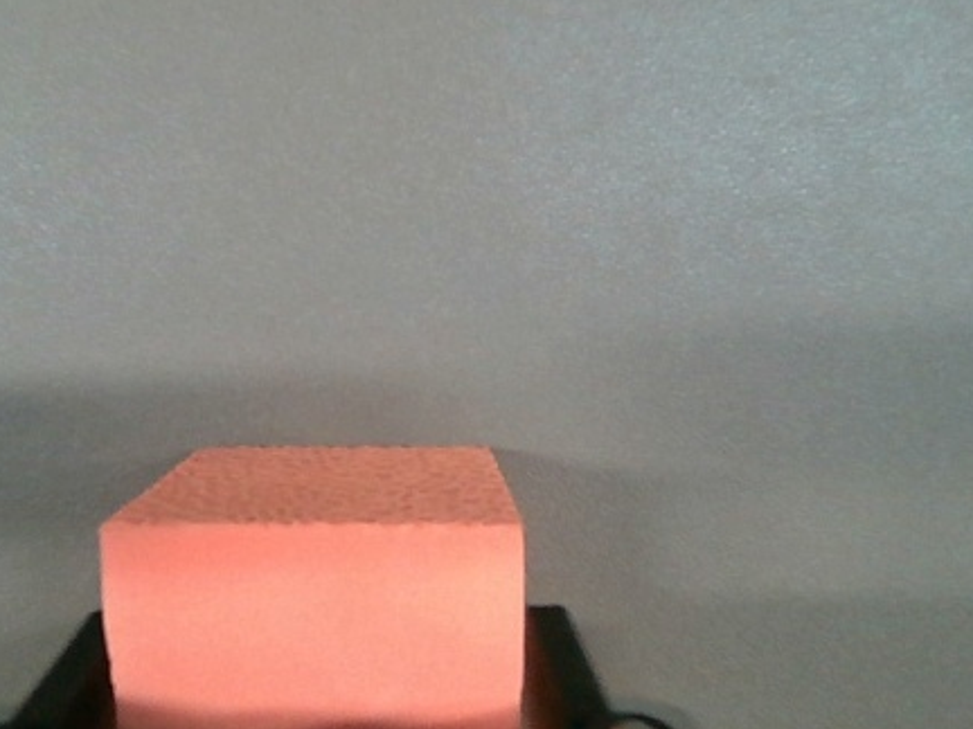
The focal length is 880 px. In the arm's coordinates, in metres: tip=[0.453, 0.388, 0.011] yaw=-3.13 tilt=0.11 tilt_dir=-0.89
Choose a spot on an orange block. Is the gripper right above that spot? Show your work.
Orange block: at (318, 617)
Spot straight below the gripper: (330, 635)
Error right in the image: about 0.005 m
Error up in the image: about 0.020 m
Image right, in the arm's axes = (cos(yaw), sin(yaw)) = (cos(-3.13), sin(-3.13)) = (-1.000, -0.012)
Image up, in the arm's axes = (-sin(yaw), cos(yaw)) = (0.012, -1.000)
Move = error right * image right + error up * image up = 0.005 * (-1.000, -0.012) + 0.020 * (0.012, -1.000) = (-0.005, -0.020) m
New position = tip + move = (0.453, 0.388) + (-0.005, -0.020) = (0.448, 0.368) m
Length of the move = sqrt((-0.005)^2 + (-0.020)^2) = 0.021 m
Lined up (within 0.02 m)? 0.021 >= 0.02, so no
